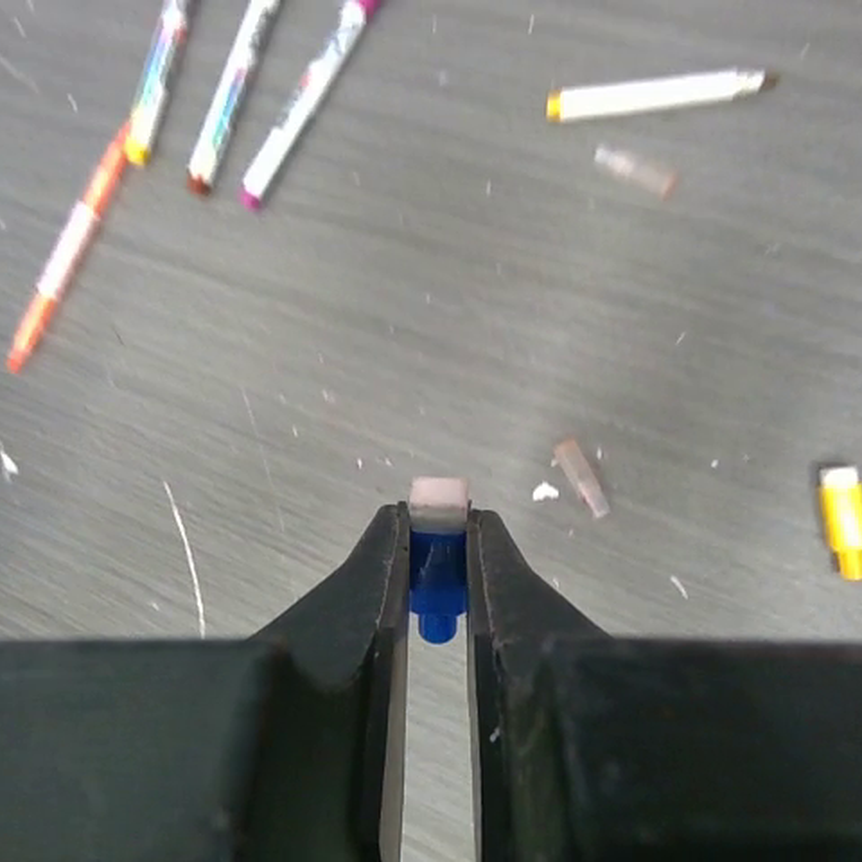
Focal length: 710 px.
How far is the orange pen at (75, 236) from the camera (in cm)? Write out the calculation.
Real size ≈ 13.7 cm
Opposite edges: (11, 369), (128, 129)
Apparent size = √((128 - 11)² + (369 - 129)²) = 267 px
Distance from the camera = focal length · real size / apparent size = 710 · 13.7 / 267 = 36.4 cm
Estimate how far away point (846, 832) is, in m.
0.029
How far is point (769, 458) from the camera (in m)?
0.272
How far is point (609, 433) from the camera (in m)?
0.287
